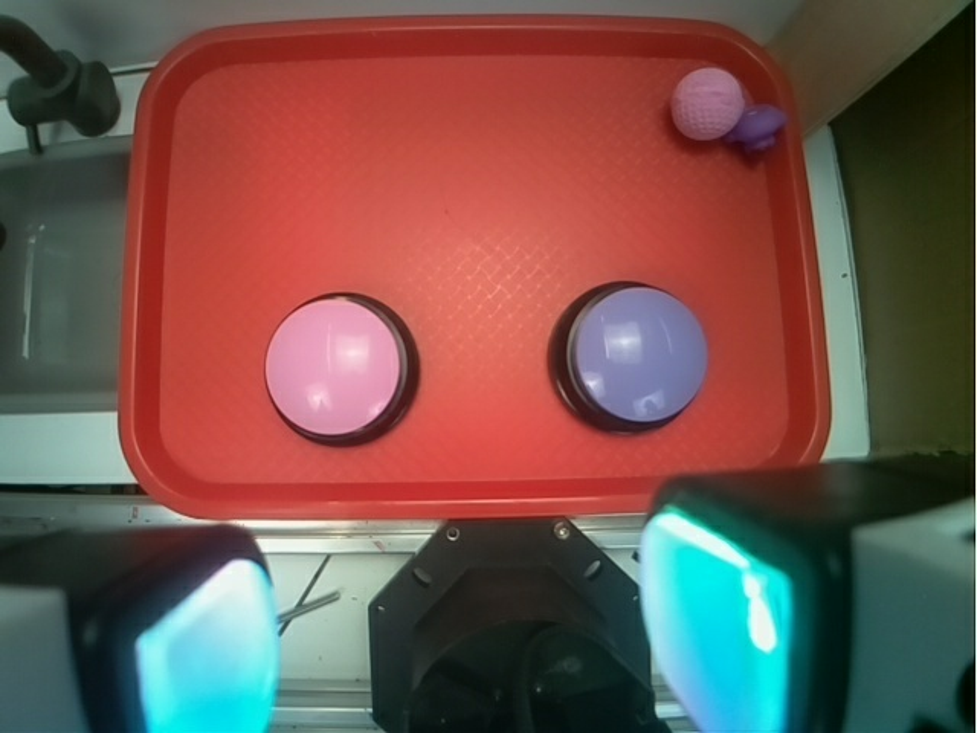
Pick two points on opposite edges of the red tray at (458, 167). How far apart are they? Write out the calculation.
Actual span ≈ 42.2 cm
Opposite edges: (125, 276), (816, 258)
Span in pixels = √((816 - 125)² + (276 - 258)²) = 691 px
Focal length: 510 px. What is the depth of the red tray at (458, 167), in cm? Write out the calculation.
Depth = focal length × actual span / span in pixels = 510 × 42.2 / 691 = 31.1 cm
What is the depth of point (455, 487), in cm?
29.0
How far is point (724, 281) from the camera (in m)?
0.310
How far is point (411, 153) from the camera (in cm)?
31.4
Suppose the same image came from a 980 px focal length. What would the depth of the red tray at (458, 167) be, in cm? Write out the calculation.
Depth = focal length × actual span / span in pixels = 980 × 42.2 / 691 = 59.8 cm
